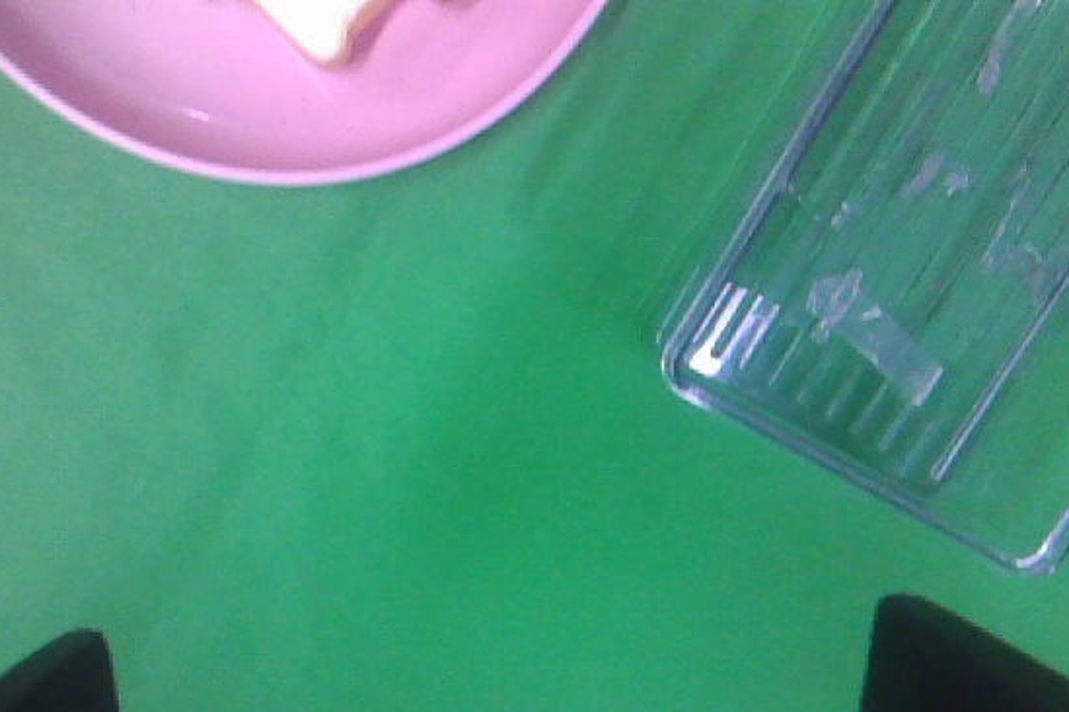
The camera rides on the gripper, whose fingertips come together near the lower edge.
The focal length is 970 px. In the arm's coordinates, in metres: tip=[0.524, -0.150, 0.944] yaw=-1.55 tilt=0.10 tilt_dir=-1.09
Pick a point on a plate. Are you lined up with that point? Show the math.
Plate: at (193, 86)
Where the gripper would land: (401, 334)
Gap right in the image ≈ -0.059 m
Gap up in the image ≈ 0.072 m
Image right, in the arm's axes = (cos(yaw), sin(yaw)) = (cos(-1.55), sin(-1.55)) = (0.021, -1.000)
Image up, in the arm's axes = (-sin(yaw), cos(yaw)) = (1.000, 0.021)
Move = gap right × image right + gap up × image up = -0.059 × (0.021, -1.000) + 0.072 × (1.000, 0.021) = (0.071, 0.061) m
New position = tip + move = (0.524, -0.150) + (0.071, 0.061) = (0.595, -0.089) m
Distance to move = √(0.071² + 0.061²) = 0.094 m
Lined up (within 0.02 m)? 0.094 ≥ 0.02, so no
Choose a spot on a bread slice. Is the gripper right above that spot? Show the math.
Bread slice: at (324, 34)
Where the gripper would land: (401, 334)
Gap right in the image ≈ -0.021 m
Gap up in the image ≈ 0.086 m
Image right, in the arm's axes = (cos(yaw), sin(yaw)) = (cos(-1.55), sin(-1.55)) = (0.021, -1.000)
Image up, in the arm's axes = (-sin(yaw), cos(yaw)) = (1.000, 0.021)
Move = gap right × image right + gap up × image up = -0.021 × (0.021, -1.000) + 0.086 × (1.000, 0.021) = (0.086, 0.023) m
New position = tip + move = (0.524, -0.150) + (0.086, 0.023) = (0.610, -0.127) m
Distance to move = √(0.086² + 0.023²) = 0.089 m
Lined up (within 0.02 m)? 0.089 ≥ 0.02, so no
